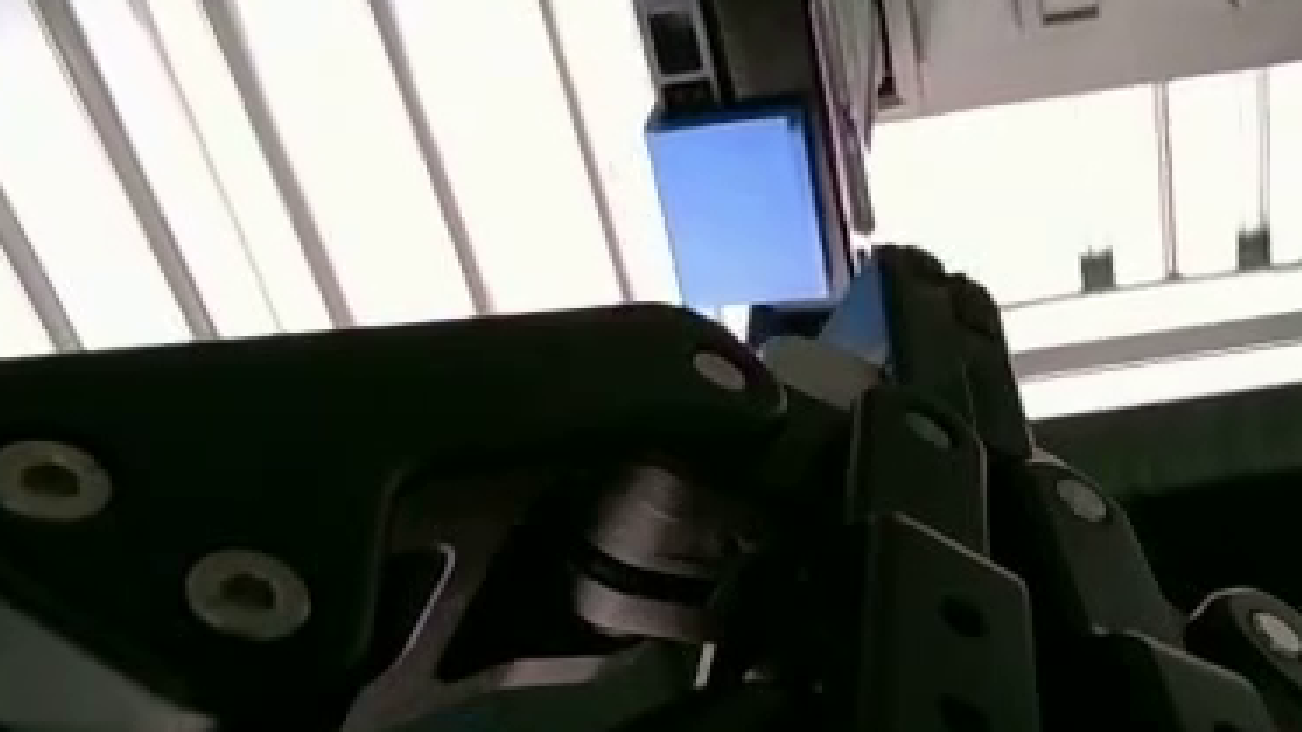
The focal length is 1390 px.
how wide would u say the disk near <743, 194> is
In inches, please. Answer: Looks like 0.8 in.
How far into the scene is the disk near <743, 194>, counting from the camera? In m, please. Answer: 0.180 m.
